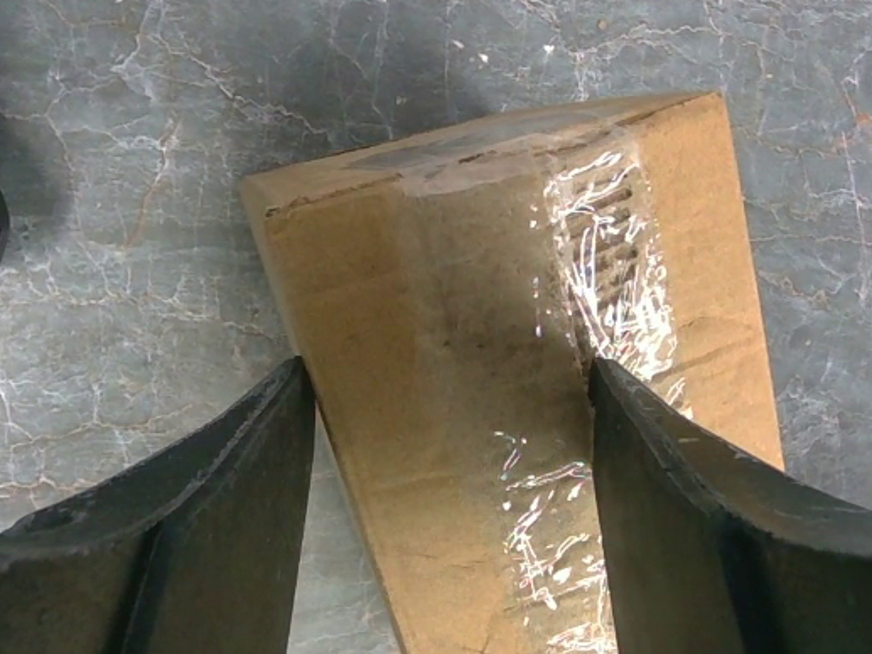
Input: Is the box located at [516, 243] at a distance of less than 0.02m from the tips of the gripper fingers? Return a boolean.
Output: False
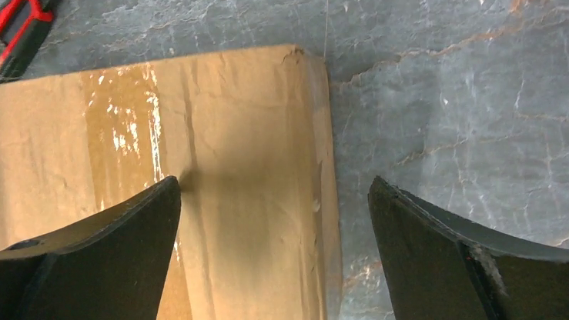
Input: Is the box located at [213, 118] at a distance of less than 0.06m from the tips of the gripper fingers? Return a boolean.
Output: True
